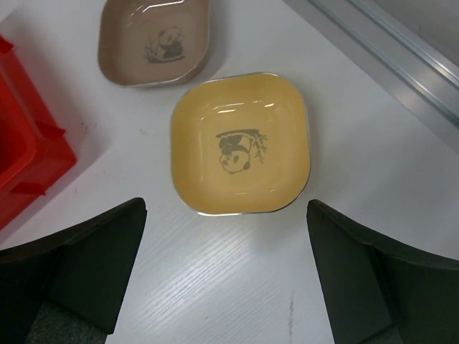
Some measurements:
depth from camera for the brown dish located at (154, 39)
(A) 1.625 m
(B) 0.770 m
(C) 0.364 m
C
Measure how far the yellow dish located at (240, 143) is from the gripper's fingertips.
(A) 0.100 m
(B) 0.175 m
B
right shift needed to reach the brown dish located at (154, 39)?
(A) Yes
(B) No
B
